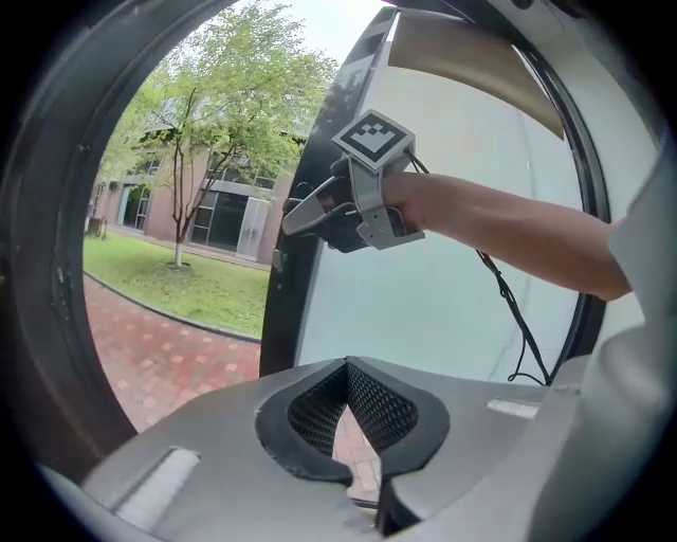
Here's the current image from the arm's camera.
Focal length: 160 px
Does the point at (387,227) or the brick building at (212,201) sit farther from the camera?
brick building at (212,201)
